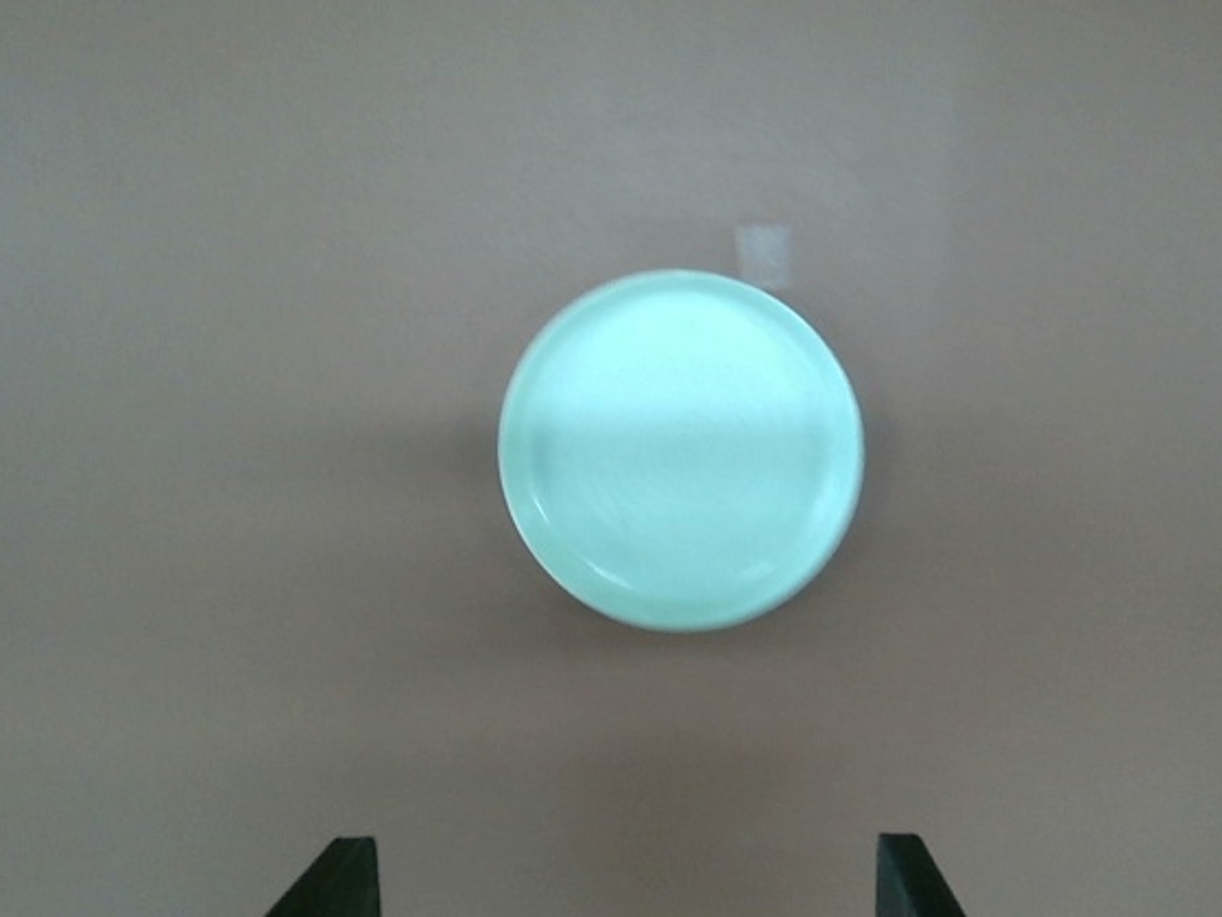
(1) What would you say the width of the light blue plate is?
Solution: roughly 18.7 centimetres
